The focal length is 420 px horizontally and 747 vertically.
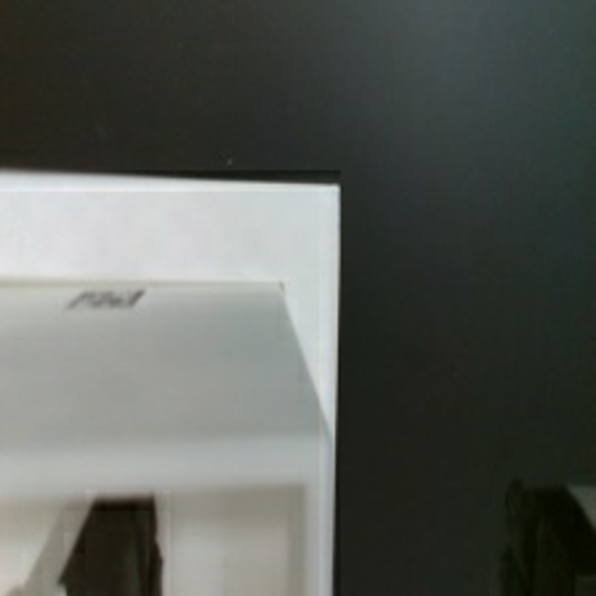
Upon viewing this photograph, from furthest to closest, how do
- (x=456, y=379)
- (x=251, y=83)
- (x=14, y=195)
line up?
(x=456, y=379), (x=251, y=83), (x=14, y=195)

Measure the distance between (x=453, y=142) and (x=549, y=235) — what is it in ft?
0.175

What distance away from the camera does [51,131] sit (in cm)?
16.4

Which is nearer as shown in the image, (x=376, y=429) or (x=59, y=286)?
(x=59, y=286)

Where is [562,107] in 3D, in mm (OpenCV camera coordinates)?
(118, -47, 190)

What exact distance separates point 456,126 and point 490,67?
0.067 feet

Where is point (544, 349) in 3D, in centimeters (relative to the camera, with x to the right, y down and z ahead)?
(11.4, 1.5, 20.0)

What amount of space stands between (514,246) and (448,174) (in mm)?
38

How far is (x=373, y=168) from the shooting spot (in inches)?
7.16

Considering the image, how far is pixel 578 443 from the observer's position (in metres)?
0.207

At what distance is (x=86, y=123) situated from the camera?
6.50 inches

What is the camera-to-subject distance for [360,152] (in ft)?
0.593

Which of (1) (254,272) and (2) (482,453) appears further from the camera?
(2) (482,453)

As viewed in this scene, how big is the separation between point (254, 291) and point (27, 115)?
97mm

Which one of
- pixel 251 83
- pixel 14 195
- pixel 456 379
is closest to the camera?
pixel 14 195

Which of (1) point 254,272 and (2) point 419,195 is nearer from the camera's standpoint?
(1) point 254,272

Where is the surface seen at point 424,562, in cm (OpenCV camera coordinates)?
(5.8, 7.2, 20.1)

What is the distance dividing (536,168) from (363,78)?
84 mm

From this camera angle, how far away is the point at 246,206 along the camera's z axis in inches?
5.80

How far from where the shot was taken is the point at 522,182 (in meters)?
0.191

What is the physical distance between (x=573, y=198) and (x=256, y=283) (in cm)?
15.0

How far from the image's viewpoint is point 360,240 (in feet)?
0.602

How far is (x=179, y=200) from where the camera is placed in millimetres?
144
